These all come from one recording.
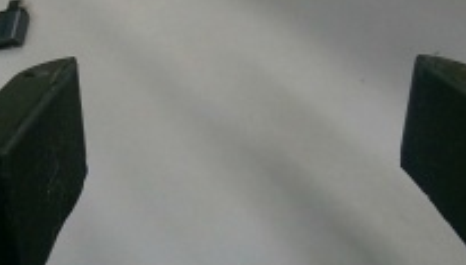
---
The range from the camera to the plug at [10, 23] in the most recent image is 0.22 meters.
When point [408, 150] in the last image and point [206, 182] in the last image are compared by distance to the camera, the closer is point [408, 150] in the last image.
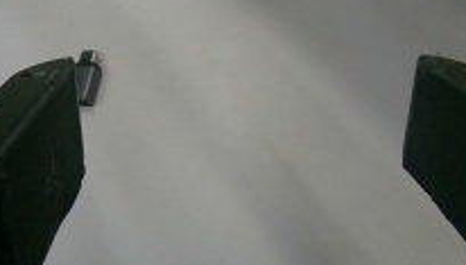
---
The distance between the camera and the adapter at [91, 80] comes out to 0.20 meters.
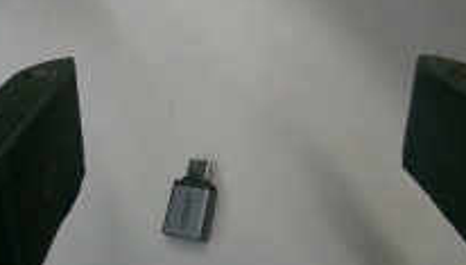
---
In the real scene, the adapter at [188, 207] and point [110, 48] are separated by 0.08 meters, point to point.
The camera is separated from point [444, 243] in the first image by 0.14 meters.
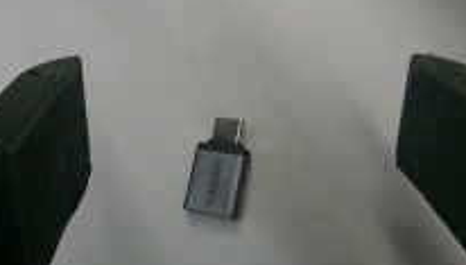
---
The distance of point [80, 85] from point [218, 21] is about 0.06 meters.
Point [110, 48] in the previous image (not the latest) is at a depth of 0.20 meters.
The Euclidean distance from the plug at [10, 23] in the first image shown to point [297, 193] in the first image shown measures 0.15 meters.
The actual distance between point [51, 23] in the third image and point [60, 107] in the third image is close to 0.14 meters.
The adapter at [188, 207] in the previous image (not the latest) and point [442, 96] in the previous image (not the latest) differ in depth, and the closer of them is point [442, 96] in the previous image (not the latest).
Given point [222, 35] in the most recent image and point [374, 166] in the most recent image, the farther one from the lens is point [222, 35] in the most recent image.
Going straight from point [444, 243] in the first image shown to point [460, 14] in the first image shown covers 0.08 meters.
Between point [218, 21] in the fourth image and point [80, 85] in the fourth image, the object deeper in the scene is point [218, 21] in the fourth image.
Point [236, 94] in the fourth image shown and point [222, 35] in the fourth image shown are 0.02 meters apart.
